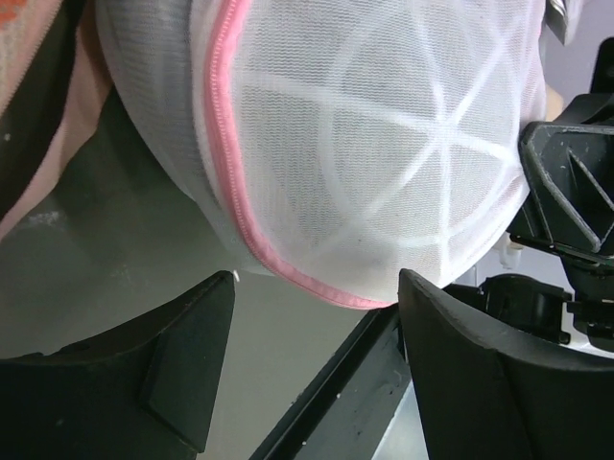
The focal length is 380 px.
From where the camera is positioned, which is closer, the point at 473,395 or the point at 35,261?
the point at 473,395

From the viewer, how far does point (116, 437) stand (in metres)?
0.067

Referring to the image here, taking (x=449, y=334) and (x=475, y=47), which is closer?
(x=449, y=334)

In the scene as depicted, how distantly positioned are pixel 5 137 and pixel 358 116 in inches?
4.46

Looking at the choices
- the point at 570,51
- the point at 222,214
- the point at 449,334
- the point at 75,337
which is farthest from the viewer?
the point at 570,51

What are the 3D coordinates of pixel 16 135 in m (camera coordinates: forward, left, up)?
(0.122, 0.097, 0.031)

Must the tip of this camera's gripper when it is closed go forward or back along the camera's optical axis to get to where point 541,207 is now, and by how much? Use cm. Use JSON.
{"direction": "forward", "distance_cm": 3.4}

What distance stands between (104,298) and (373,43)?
13.9cm

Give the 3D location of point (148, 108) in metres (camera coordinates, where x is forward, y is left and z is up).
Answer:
(0.107, 0.047, 0.035)

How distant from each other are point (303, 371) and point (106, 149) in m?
0.206

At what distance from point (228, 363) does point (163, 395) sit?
0.457ft

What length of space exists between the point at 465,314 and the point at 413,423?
0.481 m

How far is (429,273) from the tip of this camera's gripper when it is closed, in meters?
0.048

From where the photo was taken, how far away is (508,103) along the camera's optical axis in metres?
0.146

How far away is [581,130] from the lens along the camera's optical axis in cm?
17.5

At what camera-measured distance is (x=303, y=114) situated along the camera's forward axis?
0.107m

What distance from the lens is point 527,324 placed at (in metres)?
0.402

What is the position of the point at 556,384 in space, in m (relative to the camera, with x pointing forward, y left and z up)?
(0.049, -0.033, -0.021)

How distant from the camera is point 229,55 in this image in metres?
0.093

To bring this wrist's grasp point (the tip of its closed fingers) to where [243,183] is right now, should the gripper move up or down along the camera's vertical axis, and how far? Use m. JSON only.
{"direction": "up", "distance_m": 0.032}

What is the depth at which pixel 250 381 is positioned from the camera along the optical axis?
23.2cm

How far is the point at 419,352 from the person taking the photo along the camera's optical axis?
4.52 inches

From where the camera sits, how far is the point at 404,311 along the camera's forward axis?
135 mm

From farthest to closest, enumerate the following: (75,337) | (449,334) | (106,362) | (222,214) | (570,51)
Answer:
(570,51) > (75,337) > (222,214) > (449,334) > (106,362)

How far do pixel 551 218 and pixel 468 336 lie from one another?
139 millimetres

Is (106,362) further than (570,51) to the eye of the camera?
No

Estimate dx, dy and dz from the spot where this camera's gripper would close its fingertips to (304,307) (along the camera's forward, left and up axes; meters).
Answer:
(0.125, 0.006, -0.037)
